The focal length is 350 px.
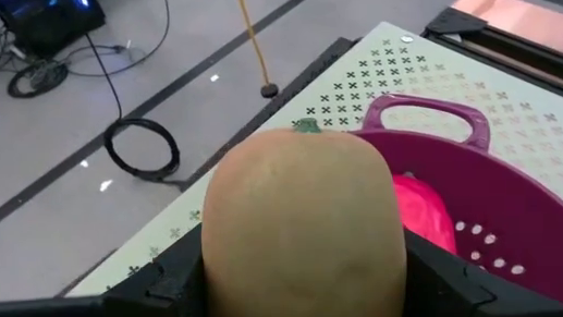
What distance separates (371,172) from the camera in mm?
81

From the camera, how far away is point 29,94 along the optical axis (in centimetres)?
172.6

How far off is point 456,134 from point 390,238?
0.611ft

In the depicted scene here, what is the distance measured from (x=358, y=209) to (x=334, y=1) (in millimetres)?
2068

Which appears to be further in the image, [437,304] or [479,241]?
[479,241]

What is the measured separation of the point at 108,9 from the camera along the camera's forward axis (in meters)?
2.087

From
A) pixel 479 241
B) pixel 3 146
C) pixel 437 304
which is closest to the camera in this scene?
pixel 437 304

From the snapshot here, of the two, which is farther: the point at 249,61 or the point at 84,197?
the point at 249,61

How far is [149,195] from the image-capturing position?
133.9cm

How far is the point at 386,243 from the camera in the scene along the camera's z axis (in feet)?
0.249

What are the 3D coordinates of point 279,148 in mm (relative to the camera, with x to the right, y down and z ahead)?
(-1, -2, 79)

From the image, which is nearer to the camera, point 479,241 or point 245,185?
point 245,185

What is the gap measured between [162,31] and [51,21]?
575 millimetres

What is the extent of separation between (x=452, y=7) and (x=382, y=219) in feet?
1.880

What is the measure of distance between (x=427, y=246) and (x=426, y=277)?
0.42 inches

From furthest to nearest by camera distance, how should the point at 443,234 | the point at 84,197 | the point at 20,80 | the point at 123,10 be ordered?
the point at 123,10 → the point at 20,80 → the point at 84,197 → the point at 443,234

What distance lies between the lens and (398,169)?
16.0cm

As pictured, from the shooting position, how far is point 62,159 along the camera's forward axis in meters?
1.478

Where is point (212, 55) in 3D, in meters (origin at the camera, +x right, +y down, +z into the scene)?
(-0.347, -0.520, 1.774)

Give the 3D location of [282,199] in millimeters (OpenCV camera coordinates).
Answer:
(0, 9, 73)

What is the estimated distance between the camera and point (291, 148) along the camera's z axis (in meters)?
0.079

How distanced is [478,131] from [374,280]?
105 millimetres

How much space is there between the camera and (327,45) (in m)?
1.738
